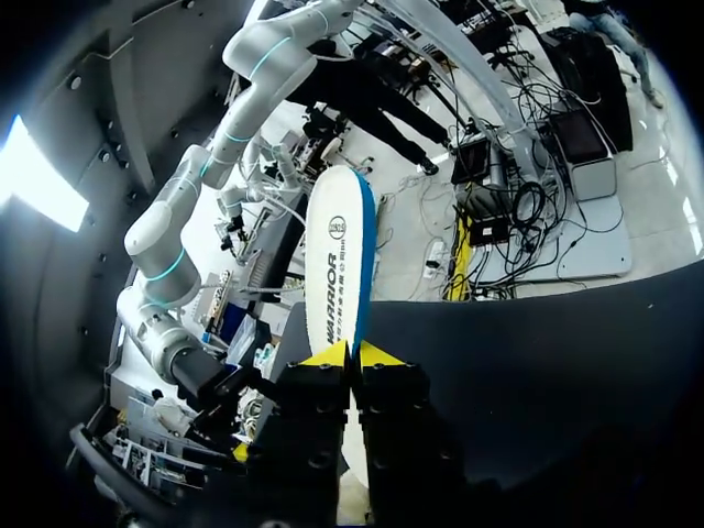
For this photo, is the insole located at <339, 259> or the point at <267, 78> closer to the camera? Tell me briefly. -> Going with the insole located at <339, 259>.
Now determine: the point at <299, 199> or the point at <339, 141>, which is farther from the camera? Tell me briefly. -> The point at <339, 141> is further.
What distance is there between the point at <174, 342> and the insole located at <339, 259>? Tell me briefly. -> Estimated: 30.8 centimeters.
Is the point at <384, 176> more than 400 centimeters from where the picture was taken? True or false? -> False
